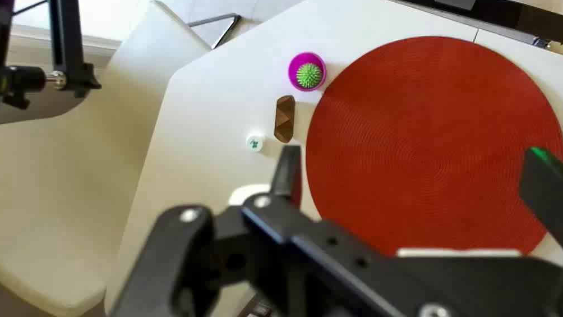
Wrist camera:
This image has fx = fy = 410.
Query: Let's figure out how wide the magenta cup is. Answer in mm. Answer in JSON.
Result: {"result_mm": 59}
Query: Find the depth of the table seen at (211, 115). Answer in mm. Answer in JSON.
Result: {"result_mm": 689}
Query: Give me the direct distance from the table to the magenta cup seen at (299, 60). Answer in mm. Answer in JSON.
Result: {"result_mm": 190}
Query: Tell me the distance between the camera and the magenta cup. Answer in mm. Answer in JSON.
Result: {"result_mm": 613}
